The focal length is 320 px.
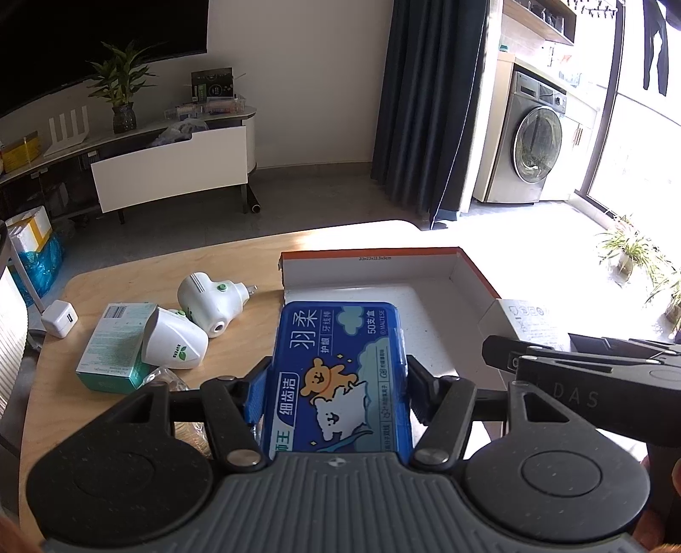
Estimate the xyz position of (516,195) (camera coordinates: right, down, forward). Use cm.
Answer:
(107.9, -58.2, 165.5)

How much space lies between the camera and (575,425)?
59 mm

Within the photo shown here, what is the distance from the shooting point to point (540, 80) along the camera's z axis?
1193 millimetres

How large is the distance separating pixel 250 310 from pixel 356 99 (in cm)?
150.4

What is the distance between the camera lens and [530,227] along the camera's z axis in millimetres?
1524

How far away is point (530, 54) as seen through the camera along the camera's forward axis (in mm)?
1595

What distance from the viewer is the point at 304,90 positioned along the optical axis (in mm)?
1327

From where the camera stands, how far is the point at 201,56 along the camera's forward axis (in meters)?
1.029

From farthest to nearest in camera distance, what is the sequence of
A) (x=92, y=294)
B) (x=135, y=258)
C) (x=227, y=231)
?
(x=227, y=231), (x=135, y=258), (x=92, y=294)

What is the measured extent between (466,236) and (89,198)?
1673 millimetres

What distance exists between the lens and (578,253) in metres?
1.404

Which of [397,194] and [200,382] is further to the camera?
[397,194]

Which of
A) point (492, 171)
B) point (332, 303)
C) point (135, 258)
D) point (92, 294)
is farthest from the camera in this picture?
point (492, 171)

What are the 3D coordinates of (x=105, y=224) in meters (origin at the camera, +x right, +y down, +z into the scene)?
(-1.109, -0.316, 1.191)

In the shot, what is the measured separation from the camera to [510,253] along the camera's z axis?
1275mm

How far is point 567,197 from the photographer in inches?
77.48

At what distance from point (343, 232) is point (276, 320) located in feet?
0.683

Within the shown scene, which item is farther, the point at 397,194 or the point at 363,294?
the point at 397,194

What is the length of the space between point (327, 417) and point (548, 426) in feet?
0.251

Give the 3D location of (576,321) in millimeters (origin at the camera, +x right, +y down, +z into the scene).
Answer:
(928, 118, 990)

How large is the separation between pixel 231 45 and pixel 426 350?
148.8 cm

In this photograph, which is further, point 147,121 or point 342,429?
point 147,121

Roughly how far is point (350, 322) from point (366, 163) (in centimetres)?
175.0
